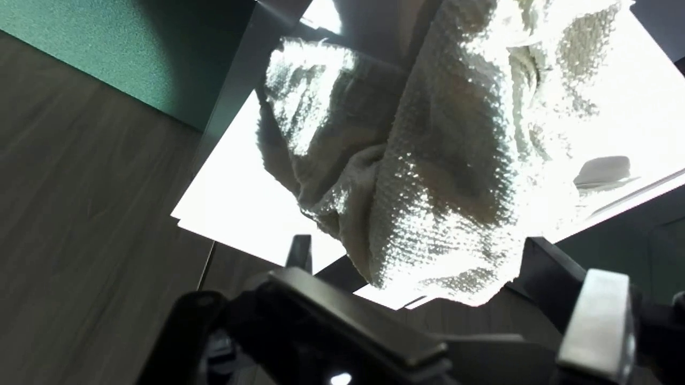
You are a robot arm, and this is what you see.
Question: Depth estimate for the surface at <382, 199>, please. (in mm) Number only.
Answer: 223

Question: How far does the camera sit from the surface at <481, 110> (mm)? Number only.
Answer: 164

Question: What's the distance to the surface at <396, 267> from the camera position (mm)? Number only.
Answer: 245

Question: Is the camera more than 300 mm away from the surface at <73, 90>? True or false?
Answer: true

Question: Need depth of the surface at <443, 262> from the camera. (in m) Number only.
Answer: 0.239

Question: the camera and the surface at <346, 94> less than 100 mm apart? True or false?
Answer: false

